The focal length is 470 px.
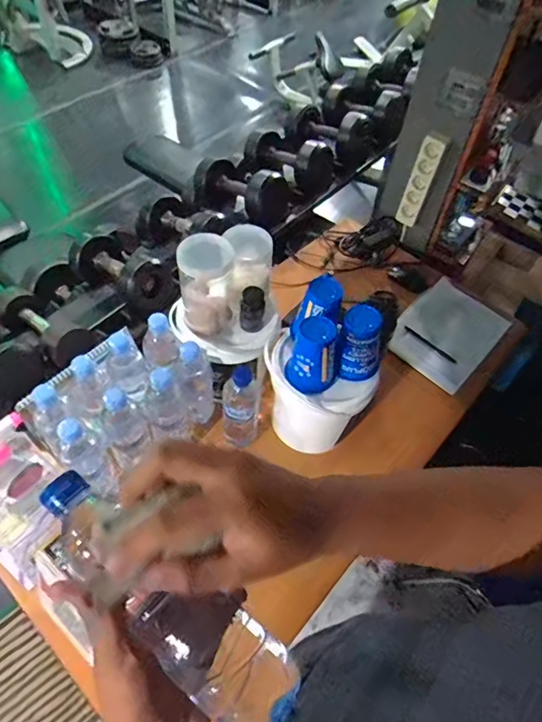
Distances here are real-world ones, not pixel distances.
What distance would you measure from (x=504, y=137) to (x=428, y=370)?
0.842 m

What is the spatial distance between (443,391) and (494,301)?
991mm

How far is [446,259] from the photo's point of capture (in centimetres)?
155.1

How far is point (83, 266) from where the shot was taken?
3.795 feet

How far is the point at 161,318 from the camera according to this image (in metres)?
0.820

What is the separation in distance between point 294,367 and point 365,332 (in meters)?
0.132

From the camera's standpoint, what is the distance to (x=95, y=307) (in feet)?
3.700

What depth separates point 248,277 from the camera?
2.845 ft

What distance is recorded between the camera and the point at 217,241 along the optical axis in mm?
788

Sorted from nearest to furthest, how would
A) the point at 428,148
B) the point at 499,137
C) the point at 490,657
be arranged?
the point at 490,657, the point at 428,148, the point at 499,137

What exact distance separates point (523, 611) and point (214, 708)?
0.217 metres

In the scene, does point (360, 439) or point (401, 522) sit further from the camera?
point (360, 439)

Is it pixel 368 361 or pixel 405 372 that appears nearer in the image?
pixel 368 361

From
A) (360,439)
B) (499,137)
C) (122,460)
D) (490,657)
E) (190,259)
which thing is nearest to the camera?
(490,657)

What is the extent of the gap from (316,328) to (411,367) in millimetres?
468

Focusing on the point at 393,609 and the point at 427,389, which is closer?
the point at 393,609

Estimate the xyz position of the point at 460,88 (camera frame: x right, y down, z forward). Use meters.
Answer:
(0.477, -0.687, 1.164)

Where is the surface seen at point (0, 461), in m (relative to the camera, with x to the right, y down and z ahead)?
(-0.434, 0.160, 0.769)

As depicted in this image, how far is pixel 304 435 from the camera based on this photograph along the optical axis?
0.894 meters

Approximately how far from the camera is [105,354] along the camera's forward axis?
802 mm

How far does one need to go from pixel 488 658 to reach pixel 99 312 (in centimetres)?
104.3

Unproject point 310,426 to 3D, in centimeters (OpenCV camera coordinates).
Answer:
(7.3, 12.1, 87.2)

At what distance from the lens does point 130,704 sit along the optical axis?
304 mm
